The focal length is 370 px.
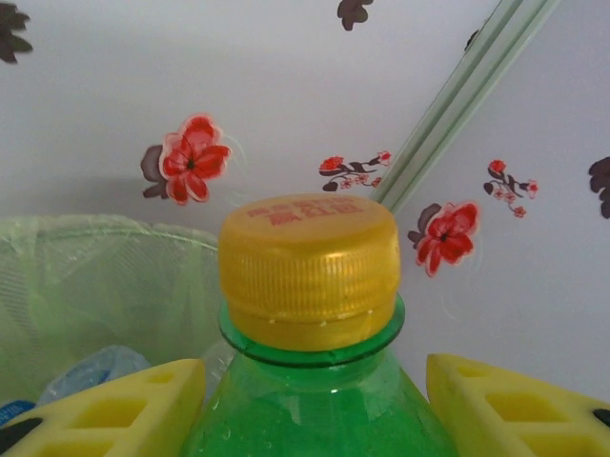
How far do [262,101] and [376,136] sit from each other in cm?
15.8

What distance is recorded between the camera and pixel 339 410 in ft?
0.218

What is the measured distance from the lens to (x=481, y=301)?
43.0 cm

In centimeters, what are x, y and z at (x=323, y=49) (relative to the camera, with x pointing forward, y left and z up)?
(34.3, -1.5, 16.8)

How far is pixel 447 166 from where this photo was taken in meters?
0.464

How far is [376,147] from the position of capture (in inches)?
18.56

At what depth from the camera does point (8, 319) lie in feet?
0.737

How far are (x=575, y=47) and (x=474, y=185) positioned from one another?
0.520ft

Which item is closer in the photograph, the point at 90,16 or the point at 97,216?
the point at 97,216

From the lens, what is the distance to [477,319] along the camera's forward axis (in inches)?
17.16

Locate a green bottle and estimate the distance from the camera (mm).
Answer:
[314, 419], 65 mm

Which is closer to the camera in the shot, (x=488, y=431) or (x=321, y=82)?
(x=488, y=431)

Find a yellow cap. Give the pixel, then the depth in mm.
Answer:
(308, 270), 62 mm

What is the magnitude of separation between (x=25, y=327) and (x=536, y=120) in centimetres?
46.6

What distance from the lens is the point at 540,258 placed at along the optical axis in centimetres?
37.0

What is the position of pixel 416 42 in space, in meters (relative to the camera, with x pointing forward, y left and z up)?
(0.371, -0.109, 0.188)

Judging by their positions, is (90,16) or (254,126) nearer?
(90,16)

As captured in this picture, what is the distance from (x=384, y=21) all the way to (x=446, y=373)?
0.349 metres

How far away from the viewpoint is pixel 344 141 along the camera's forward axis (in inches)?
17.47
